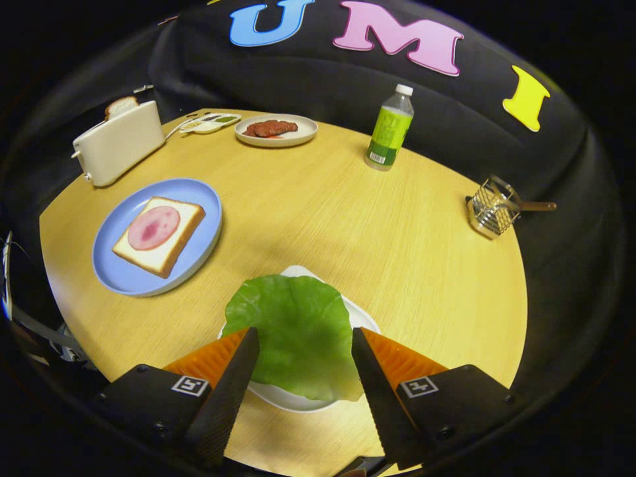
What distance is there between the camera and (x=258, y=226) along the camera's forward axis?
0.967 feet

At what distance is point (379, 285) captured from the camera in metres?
0.250

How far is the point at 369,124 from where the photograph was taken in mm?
564

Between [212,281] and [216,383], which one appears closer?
[216,383]

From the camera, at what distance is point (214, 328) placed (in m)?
0.196

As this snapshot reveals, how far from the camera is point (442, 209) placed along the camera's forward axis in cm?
36.6

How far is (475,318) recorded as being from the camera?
0.719 ft

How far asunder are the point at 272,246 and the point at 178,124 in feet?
2.305

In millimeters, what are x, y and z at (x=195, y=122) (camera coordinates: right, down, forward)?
(-383, -430, 510)

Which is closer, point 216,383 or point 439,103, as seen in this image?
point 216,383

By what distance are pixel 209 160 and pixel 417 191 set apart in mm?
432

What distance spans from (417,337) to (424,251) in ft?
0.475

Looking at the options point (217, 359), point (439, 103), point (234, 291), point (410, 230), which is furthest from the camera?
point (439, 103)

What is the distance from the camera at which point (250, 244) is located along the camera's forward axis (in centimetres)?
27.4

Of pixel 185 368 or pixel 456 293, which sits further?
pixel 456 293

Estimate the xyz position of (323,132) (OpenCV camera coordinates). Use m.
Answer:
(0.017, -0.332, 0.530)

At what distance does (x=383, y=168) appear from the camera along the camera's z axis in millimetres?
419

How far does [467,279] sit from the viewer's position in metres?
0.263

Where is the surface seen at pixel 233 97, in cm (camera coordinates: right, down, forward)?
(-32.7, -64.8, 63.6)

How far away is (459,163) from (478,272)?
0.470 meters

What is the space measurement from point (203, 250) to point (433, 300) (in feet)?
0.936

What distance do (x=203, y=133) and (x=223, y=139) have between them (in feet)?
0.311

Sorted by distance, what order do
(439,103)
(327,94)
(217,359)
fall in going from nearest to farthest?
1. (217,359)
2. (439,103)
3. (327,94)
